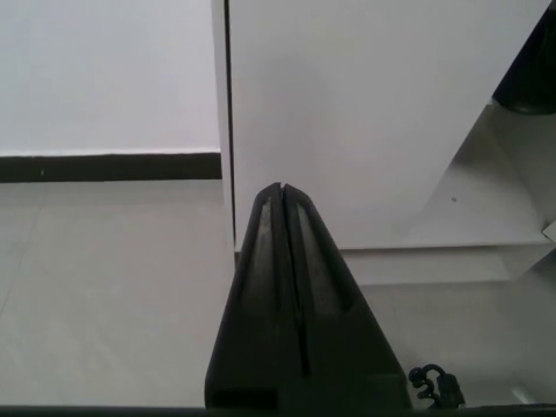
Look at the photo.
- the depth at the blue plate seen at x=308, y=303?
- I'd need a view that shows the blue plate, and this one doesn't.
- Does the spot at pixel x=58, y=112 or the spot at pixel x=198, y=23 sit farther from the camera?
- The spot at pixel x=58, y=112
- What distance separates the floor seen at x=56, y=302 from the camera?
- Approximately 24.3 inches
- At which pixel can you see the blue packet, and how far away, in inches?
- I can't tell, because I don't see any blue packet.
